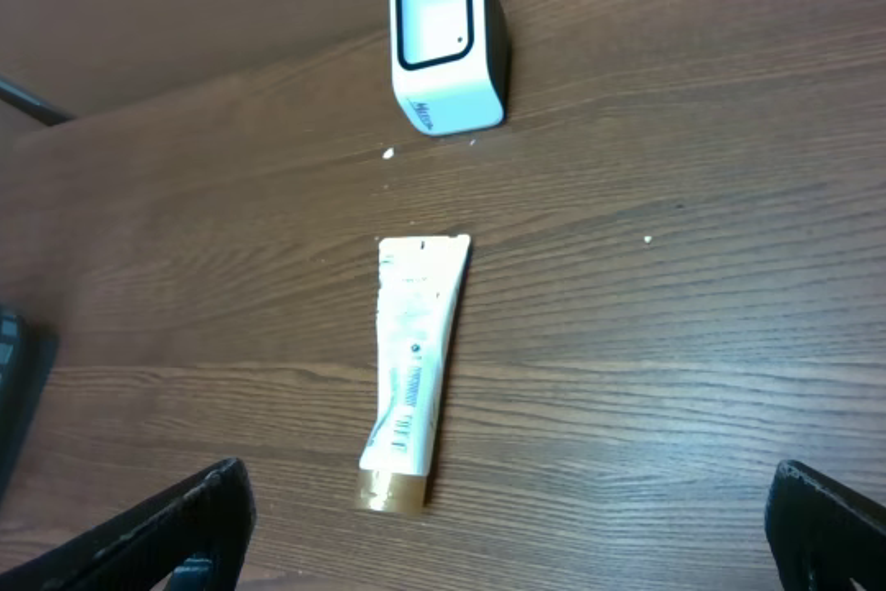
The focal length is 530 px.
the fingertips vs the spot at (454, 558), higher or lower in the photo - higher
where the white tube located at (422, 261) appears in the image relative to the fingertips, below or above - above
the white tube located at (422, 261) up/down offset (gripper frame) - 8.7 cm down
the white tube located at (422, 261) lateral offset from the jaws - 7.2 cm left
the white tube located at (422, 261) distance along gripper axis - 33.6 cm
